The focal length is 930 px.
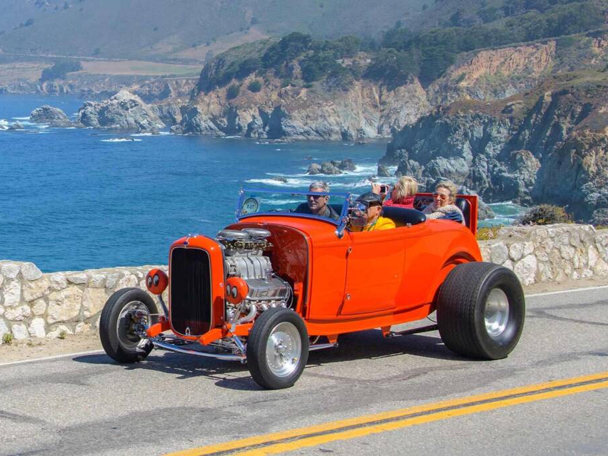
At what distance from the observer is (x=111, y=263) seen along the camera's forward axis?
52.8 m

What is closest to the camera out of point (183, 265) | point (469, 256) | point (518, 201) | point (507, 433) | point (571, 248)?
point (507, 433)

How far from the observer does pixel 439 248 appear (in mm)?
8769

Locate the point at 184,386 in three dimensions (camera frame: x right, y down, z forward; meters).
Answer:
(-0.96, 1.27, 7.40)

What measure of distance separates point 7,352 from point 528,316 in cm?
587

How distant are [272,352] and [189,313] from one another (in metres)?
0.82

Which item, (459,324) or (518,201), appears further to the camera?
(518,201)

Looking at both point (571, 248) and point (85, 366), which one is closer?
point (85, 366)

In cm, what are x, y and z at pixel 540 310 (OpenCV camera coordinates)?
(290, 101, 1131)

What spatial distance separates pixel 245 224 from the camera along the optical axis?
813 centimetres

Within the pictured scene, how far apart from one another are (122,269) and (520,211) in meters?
62.7

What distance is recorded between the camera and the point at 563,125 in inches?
3029

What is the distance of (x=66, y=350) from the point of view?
9.21m

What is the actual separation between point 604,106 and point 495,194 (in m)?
11.3

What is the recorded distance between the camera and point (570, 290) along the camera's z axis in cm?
1295

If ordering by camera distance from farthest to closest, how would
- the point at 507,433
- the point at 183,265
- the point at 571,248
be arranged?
the point at 571,248 > the point at 183,265 > the point at 507,433

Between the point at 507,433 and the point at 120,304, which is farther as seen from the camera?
the point at 120,304

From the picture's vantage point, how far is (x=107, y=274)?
397 inches

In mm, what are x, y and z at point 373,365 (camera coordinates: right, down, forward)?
(628, 1245, 8377)

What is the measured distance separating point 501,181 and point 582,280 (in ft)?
217

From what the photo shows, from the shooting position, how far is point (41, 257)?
178ft

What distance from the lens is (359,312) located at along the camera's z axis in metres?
8.20

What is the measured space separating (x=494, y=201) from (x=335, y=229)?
71187 mm
